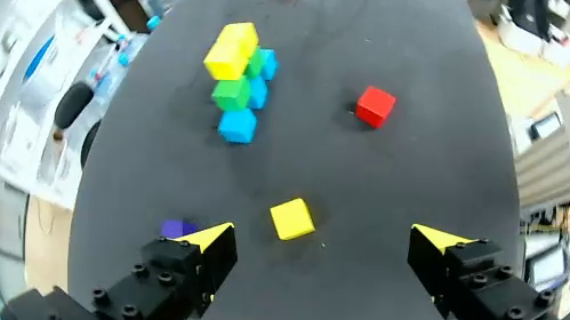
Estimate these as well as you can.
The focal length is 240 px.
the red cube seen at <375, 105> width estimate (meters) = 0.03
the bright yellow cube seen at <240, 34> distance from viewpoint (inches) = 9
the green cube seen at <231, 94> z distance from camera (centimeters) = 23
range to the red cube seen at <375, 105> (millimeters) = 253
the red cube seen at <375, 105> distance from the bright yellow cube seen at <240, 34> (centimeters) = 17
